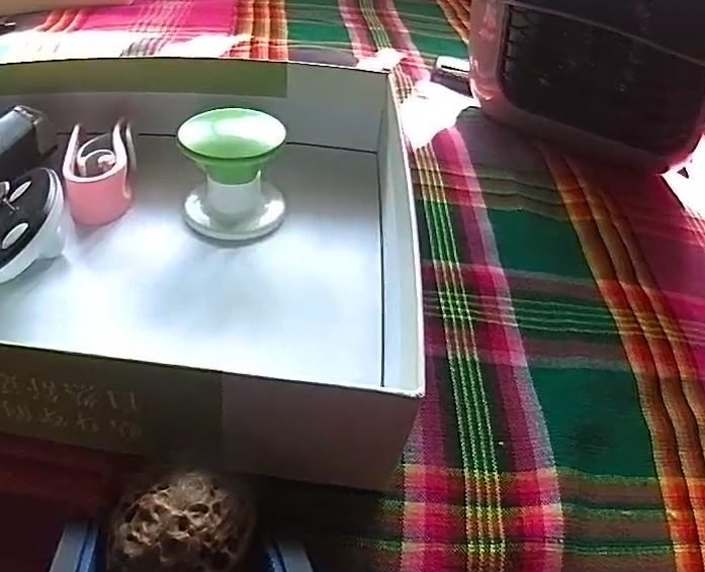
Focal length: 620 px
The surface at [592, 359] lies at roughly 18.0 centimeters from the camera.
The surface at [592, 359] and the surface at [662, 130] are 13.2 centimeters apart.
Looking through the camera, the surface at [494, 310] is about 18.9 centimeters away.
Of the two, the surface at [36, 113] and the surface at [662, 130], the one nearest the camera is the surface at [36, 113].
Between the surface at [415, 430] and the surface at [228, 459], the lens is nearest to the surface at [228, 459].
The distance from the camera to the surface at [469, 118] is 28.3 centimeters.
